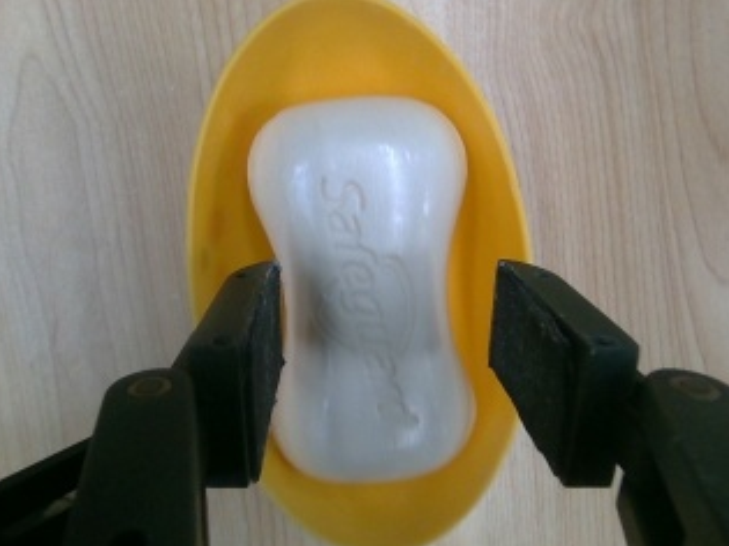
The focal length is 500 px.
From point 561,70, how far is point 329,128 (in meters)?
0.104

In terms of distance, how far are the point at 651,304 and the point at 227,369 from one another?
160 mm

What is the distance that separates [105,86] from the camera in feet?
0.513

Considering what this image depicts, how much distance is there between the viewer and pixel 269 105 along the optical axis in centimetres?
13.7

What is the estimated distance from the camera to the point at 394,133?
10.3cm

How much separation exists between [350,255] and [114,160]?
0.101 m

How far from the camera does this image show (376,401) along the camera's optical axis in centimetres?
10.5

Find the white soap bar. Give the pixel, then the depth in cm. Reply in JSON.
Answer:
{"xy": [369, 285], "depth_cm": 10.3}

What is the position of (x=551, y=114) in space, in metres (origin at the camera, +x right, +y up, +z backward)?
(0.062, 0.052, -0.168)

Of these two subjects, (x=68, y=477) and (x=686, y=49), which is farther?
(x=686, y=49)

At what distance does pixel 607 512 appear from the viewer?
0.184 meters

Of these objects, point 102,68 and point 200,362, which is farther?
point 102,68

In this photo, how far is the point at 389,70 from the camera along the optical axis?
5.67 inches

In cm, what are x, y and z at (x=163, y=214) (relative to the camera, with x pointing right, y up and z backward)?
(-6.6, 1.9, -16.2)

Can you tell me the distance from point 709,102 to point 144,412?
19.5 centimetres

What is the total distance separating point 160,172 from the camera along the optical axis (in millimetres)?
160

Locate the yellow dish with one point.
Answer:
[218, 186]

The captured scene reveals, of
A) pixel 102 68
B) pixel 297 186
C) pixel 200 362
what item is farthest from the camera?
pixel 102 68

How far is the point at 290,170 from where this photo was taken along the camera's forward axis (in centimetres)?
10.1
